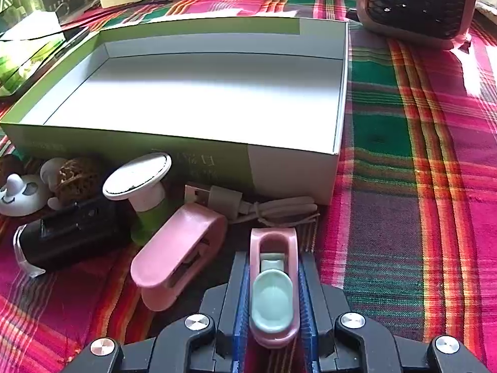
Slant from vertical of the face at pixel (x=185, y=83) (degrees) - 88 degrees
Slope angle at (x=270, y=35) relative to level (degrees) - 86 degrees
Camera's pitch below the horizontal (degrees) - 51 degrees
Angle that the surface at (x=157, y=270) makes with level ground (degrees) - 6 degrees
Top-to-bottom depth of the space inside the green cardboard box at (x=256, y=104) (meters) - 0.035m
